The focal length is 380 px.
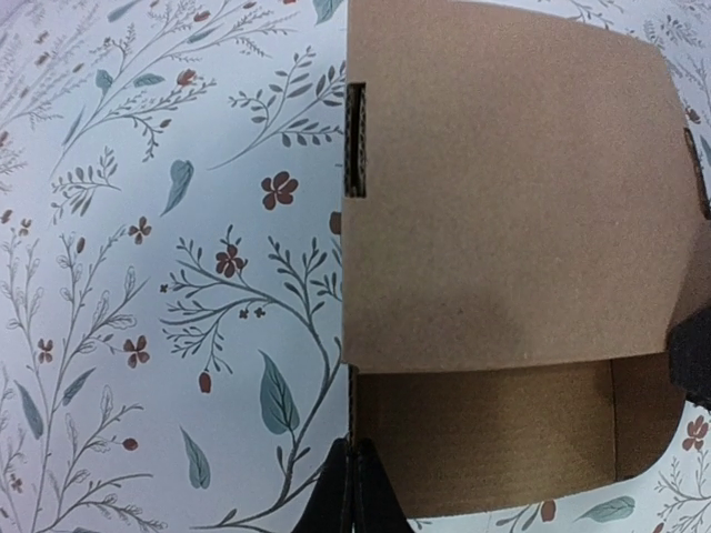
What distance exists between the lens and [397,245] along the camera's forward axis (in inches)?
3.00

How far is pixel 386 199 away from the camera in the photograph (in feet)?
0.25

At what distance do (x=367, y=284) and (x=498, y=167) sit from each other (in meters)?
0.04

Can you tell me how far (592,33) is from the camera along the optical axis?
75mm

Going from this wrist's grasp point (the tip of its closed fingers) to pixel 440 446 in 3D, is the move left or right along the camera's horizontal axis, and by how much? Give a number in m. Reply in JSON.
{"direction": "right", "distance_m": 0.029}

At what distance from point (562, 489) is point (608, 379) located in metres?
0.04

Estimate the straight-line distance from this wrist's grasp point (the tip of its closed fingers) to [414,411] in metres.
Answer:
0.03

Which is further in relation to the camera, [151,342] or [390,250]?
[151,342]

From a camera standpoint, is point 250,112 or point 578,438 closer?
point 578,438

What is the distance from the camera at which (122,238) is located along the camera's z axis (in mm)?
155

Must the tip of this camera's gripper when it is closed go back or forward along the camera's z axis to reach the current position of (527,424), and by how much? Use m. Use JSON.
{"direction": "forward", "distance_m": 0.022}

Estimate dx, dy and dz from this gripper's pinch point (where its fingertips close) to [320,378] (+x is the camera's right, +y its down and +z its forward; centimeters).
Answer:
(-1.2, -0.9, 4.3)

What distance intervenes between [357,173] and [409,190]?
0.01 m

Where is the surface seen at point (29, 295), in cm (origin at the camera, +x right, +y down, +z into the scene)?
(-17.4, 1.9, 15.2)

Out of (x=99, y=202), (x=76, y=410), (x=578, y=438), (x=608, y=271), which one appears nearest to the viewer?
(x=608, y=271)

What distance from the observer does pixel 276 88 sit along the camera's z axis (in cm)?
16.8

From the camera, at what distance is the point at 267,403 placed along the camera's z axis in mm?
134

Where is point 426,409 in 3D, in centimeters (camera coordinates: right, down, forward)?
(2.4, 4.9, 11.7)

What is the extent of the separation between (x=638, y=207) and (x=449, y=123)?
5.2 centimetres

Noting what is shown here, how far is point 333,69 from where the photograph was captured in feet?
0.55

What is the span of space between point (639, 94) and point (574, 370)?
96 mm

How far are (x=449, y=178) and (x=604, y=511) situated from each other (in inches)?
6.16

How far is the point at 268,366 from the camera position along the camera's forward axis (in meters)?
0.14

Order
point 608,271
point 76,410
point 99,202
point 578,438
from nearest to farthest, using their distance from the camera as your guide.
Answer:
point 608,271 → point 578,438 → point 76,410 → point 99,202

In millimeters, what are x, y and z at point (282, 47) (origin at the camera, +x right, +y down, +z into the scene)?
(-37, -112, 176)

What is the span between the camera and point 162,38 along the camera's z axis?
18.7cm

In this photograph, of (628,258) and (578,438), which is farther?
(578,438)
